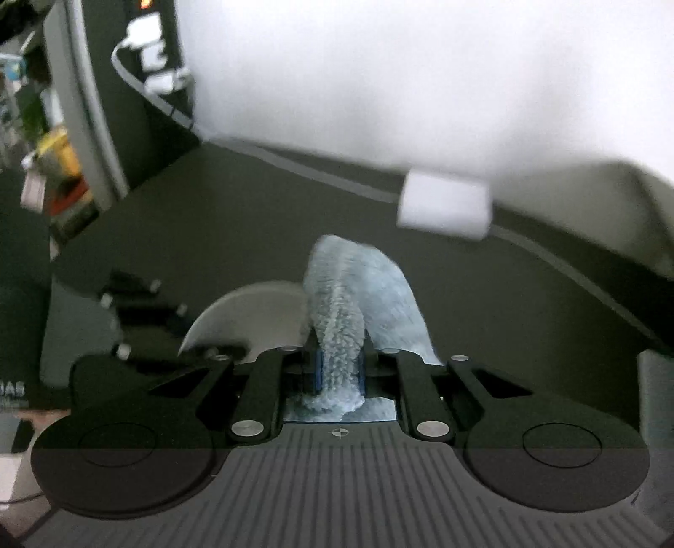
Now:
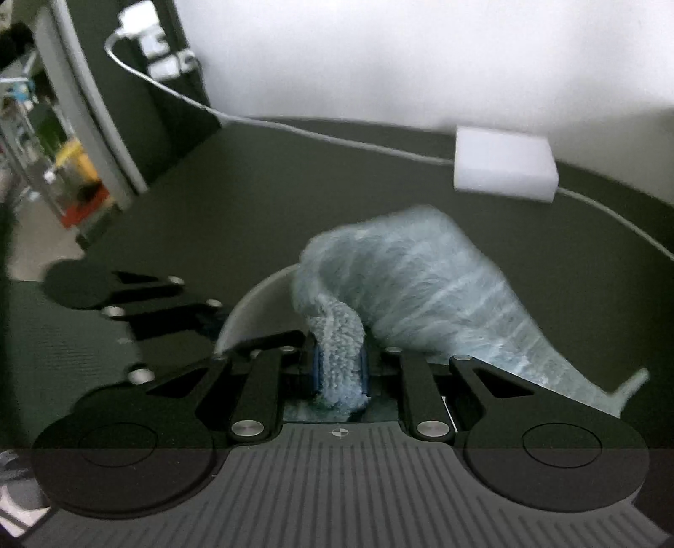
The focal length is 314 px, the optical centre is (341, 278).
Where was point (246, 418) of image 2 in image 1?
on the gripper
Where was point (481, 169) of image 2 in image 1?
[423, 207]
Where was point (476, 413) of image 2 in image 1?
on the gripper
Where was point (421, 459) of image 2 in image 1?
on the gripper
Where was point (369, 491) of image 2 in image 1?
on the gripper
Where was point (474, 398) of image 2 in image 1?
on the gripper
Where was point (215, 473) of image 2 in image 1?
on the gripper
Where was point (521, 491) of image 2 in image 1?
on the gripper
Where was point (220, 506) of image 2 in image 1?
on the gripper
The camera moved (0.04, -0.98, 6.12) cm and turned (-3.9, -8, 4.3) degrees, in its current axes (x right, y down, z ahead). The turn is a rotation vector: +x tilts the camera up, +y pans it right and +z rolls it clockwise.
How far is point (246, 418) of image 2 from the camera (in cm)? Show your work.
Same point in image 1: it moves with the camera, so can't triangulate
Depth ≈ 6.5 cm
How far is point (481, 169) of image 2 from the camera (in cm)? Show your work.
Same point in image 1: (423, 207)
Lens distortion: too large to triangulate
Depth ≈ 27.7 cm
